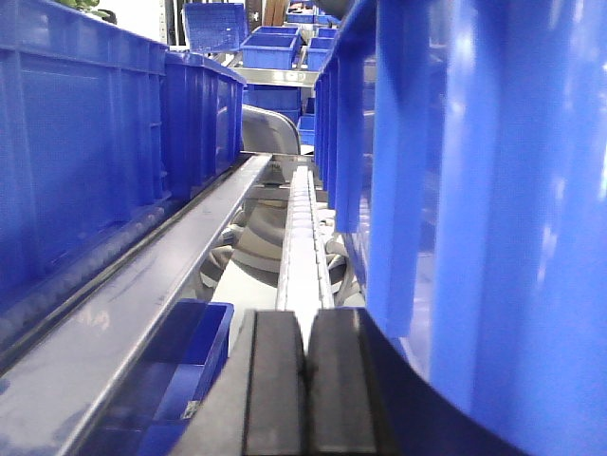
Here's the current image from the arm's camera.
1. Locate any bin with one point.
(493, 190)
